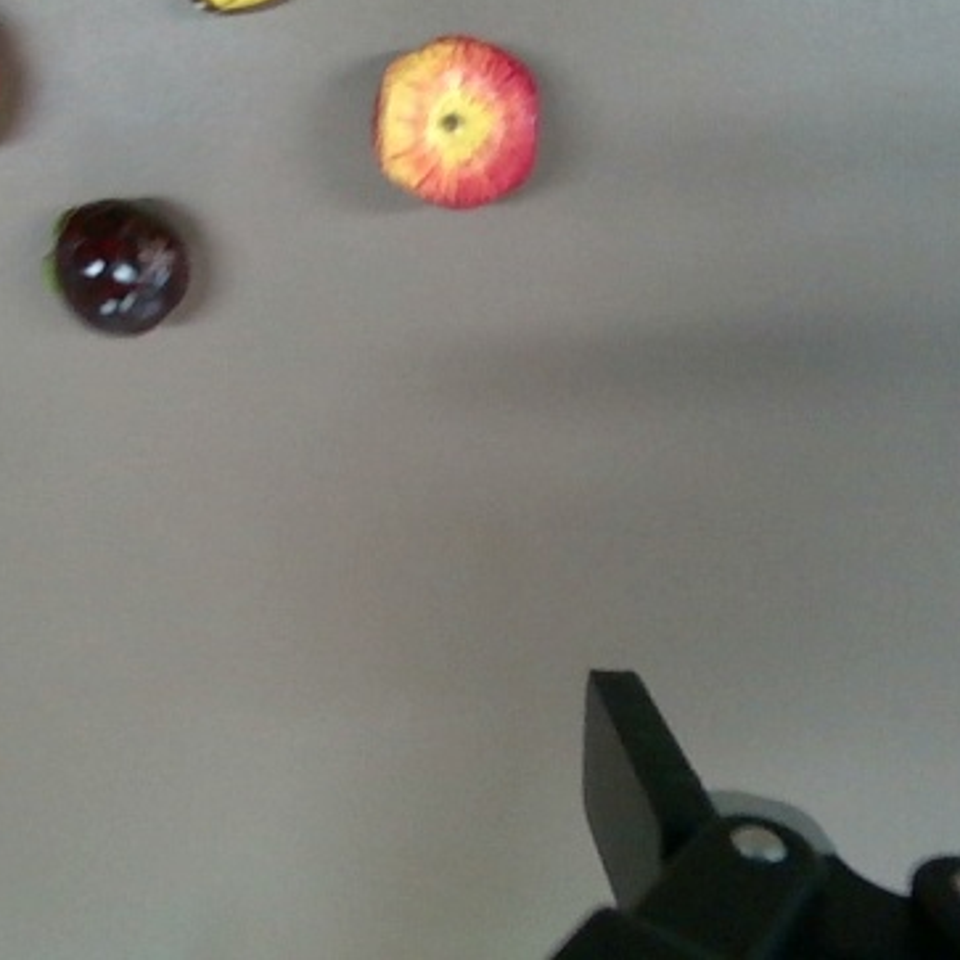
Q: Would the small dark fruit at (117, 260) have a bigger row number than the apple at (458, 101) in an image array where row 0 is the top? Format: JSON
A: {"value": "yes"}
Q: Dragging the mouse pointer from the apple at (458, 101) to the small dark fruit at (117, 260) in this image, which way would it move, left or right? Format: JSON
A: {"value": "left"}
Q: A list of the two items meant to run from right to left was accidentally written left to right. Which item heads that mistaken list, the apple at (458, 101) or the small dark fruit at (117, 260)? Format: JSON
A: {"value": "the small dark fruit"}
